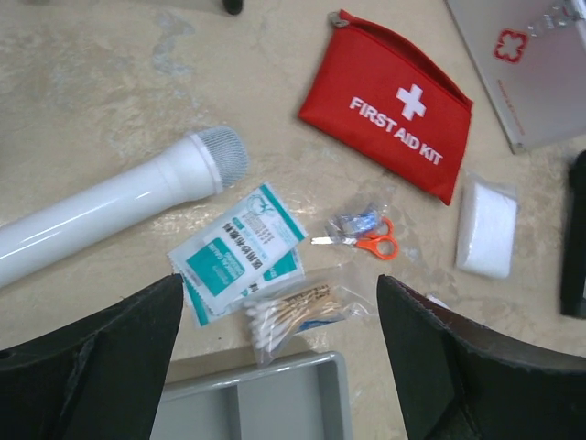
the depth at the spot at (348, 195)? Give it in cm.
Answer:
34.3 cm
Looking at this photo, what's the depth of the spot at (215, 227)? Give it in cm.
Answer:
28.4 cm
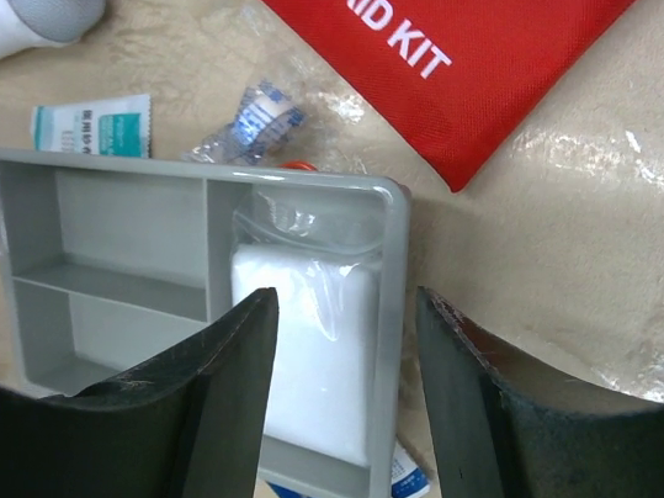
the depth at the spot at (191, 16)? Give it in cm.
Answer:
27.0 cm
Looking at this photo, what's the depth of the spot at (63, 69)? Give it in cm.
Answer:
31.3 cm
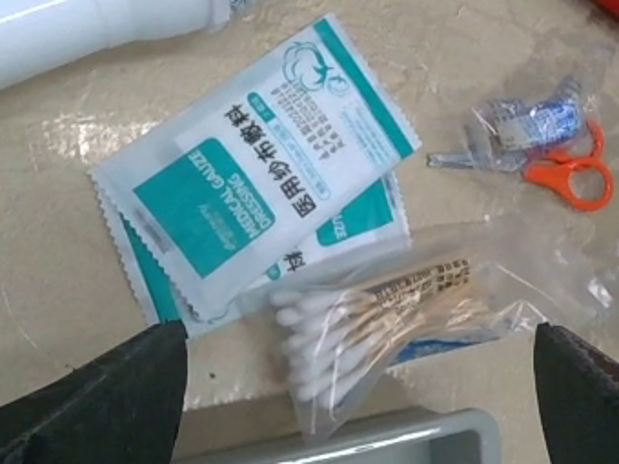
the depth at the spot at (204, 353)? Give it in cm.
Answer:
24.1 cm
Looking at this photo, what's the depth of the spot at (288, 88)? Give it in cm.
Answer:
24.8 cm
